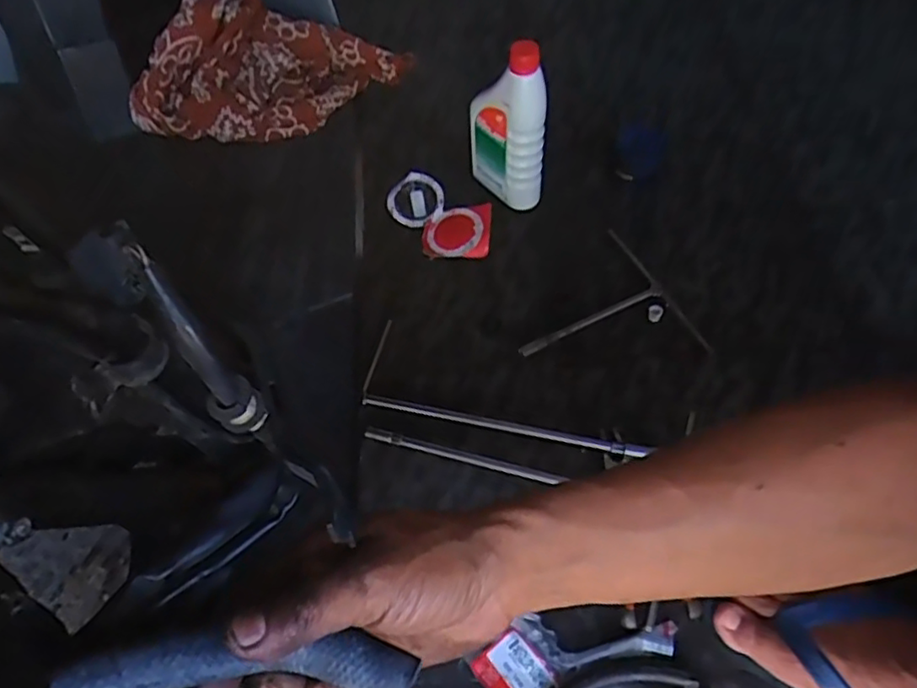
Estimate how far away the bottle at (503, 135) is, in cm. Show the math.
Opposite edges: (516, 40), (516, 210)
Actual size ≈ 18.9 cm
Size in the image = 210 - 40 = 170 px
Focal length ≈ 650 px
Distance from the camera = focal length · actual size / size in the image = 650 · 18.9 / 170 = 72.3 cm
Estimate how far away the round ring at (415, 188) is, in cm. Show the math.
Opposite edges: (395, 221), (437, 180)
Actual size ≈ 7.1 cm
Size in the image = √((437 - 395)² + (221 - 180)²) = 59 px
Distance from the camera = focal length · actual size / size in the image = 650 · 7.1 / 59 = 78.2 cm
